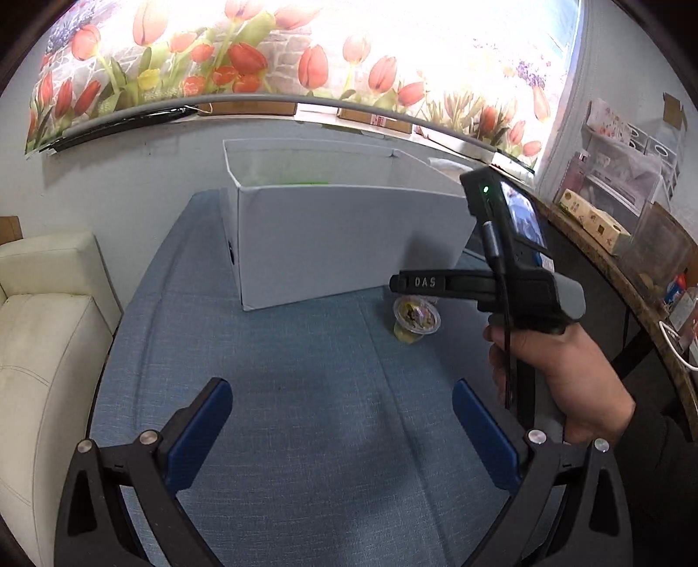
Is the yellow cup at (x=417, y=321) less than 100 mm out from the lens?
no

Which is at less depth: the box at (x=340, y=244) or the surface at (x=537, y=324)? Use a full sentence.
In the depth comparison of the box at (x=340, y=244) and the surface at (x=537, y=324), the closer one is the surface at (x=537, y=324).

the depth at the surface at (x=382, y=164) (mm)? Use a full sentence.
The surface at (x=382, y=164) lies at roughly 409 mm from the camera.

